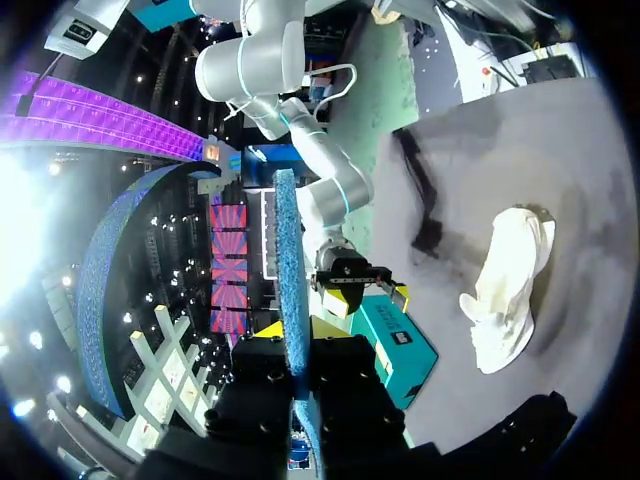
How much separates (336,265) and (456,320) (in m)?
0.34

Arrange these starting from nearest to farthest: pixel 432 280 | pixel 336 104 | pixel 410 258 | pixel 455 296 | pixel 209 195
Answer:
pixel 455 296 < pixel 432 280 < pixel 410 258 < pixel 336 104 < pixel 209 195

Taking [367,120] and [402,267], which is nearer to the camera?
[402,267]

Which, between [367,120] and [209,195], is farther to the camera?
[209,195]

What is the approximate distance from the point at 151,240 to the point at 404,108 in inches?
236.46

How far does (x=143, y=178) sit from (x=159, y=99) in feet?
7.15

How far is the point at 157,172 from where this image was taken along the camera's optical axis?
4005 millimetres

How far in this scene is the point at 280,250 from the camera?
0.07 metres

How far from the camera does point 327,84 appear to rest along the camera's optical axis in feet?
15.62

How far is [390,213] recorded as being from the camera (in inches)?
30.70

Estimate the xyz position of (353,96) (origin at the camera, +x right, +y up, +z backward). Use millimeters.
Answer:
(793, 2758, -3371)

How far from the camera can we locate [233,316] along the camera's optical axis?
7.32 metres

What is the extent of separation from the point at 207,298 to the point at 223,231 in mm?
2581

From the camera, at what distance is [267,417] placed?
1.90 inches

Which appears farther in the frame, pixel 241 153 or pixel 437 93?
pixel 241 153

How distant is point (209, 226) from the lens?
22.706 feet

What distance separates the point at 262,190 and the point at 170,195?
297.1cm

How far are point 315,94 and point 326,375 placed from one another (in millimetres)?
6653

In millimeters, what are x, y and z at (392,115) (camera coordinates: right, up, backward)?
(942, 1456, -2060)

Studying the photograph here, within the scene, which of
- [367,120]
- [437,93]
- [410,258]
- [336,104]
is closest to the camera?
[410,258]

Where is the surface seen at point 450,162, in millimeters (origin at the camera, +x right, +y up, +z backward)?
(339, 188, -415)

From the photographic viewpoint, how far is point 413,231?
0.62 meters

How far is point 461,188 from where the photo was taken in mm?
388
